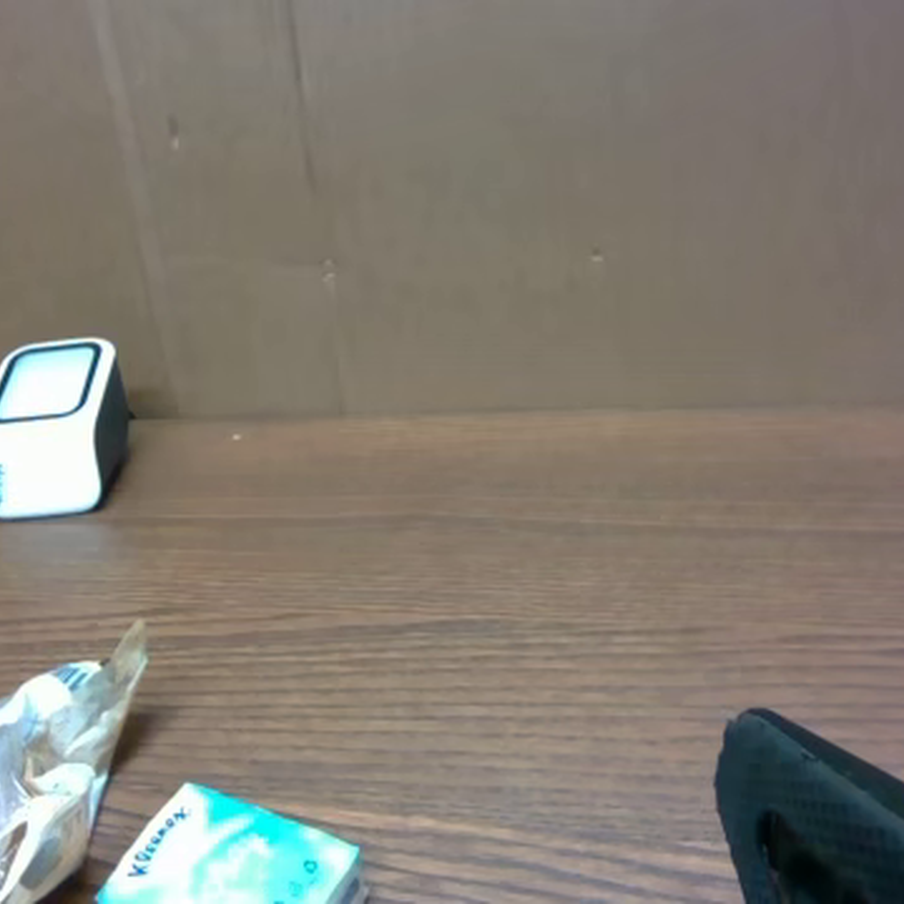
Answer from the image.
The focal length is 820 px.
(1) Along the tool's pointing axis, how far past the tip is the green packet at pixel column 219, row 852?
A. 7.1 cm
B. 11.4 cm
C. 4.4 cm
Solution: B. 11.4 cm
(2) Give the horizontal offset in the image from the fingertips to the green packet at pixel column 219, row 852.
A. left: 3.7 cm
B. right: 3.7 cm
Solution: A. left: 3.7 cm
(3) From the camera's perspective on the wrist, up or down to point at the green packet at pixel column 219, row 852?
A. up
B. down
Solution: B. down
